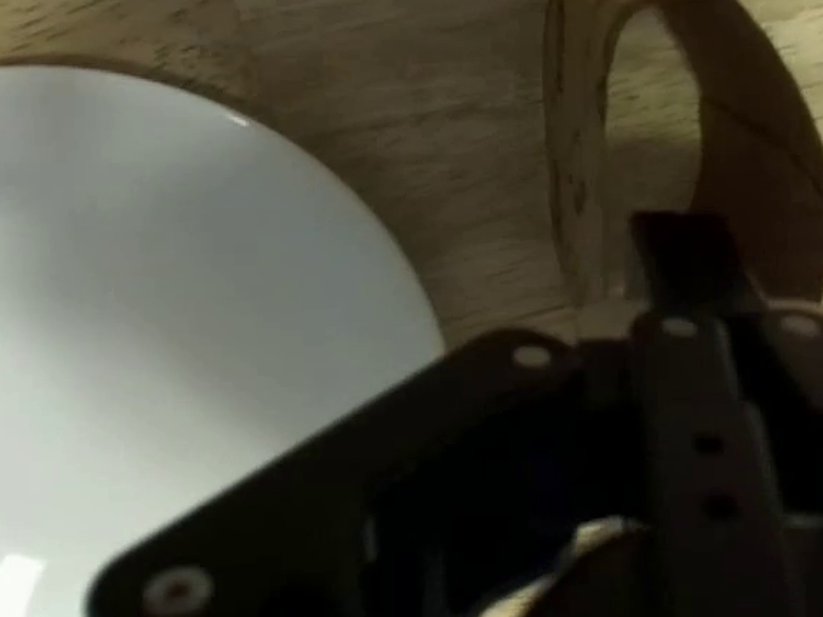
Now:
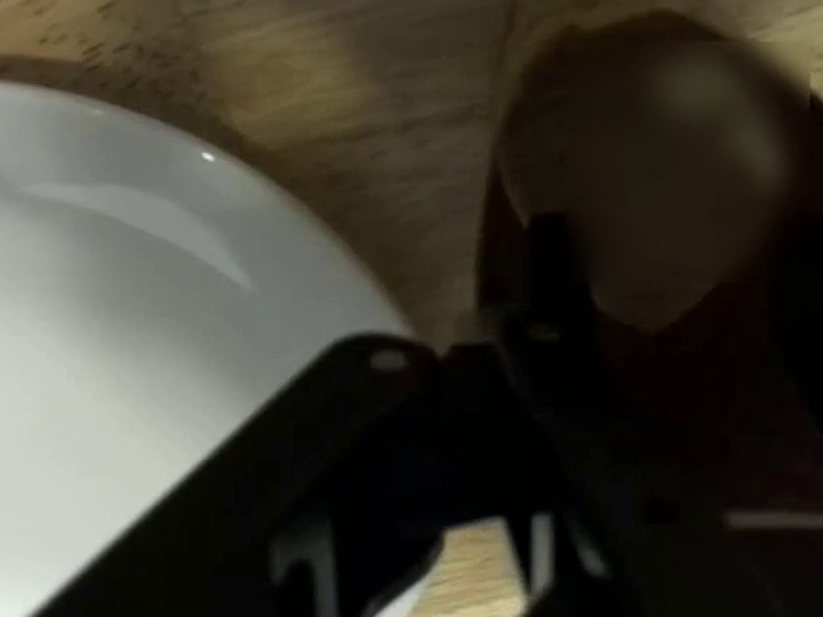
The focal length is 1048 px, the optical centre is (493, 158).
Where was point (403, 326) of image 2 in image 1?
[415, 285]
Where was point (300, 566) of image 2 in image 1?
on the gripper
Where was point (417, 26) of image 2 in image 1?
[434, 34]
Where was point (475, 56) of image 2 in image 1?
[479, 60]
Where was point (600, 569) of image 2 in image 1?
on the gripper
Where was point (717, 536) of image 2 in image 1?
on the gripper
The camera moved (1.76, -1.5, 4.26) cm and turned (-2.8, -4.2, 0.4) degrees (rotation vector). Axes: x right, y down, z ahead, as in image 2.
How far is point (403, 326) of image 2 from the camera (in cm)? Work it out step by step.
Same point in image 1: (415, 285)
Lens distortion: small
Corrected for the turn = (415, 285) rotated by (2.8, 4.2, -0.4) degrees = (493, 233)
Shift in y = 233 - 326 = -93 px
Pixels from centre = 233 - 158 = 75 px
Depth = (focal length * move down - pixels from centre * move ahead) / shift = (1048 * (-1.5) - 75 * 4.26) / (-93) = (-1572 - 319.5) / (-93) = -1891.5 / (-93) = 20.3 cm
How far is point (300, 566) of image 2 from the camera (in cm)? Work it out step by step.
Same point in image 1: it moves with the camera, so can't triangulate
Depth ≈ 9.6 cm
